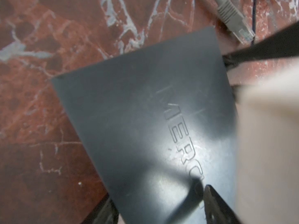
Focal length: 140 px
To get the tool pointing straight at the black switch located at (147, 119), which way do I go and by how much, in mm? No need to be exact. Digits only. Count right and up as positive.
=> -8, 50
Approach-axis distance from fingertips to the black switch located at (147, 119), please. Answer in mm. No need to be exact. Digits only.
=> 8
